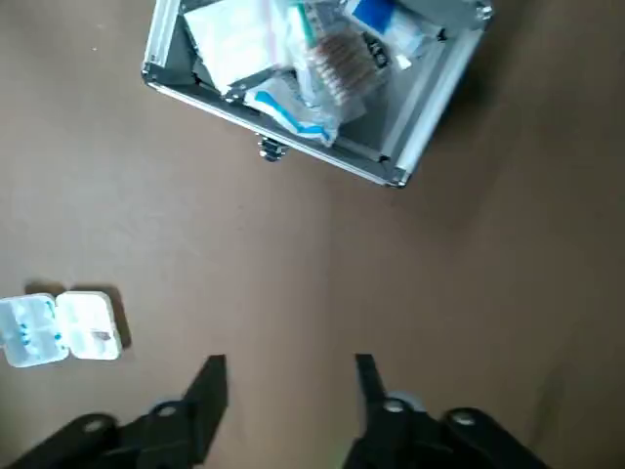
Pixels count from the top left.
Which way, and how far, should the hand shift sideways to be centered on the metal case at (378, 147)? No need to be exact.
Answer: Right 8 cm.
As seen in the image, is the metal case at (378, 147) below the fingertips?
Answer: No.
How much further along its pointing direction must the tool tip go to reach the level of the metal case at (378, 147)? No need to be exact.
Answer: 30 cm.
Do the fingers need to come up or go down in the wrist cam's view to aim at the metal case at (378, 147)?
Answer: Up.
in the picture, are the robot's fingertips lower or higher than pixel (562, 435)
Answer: Higher.
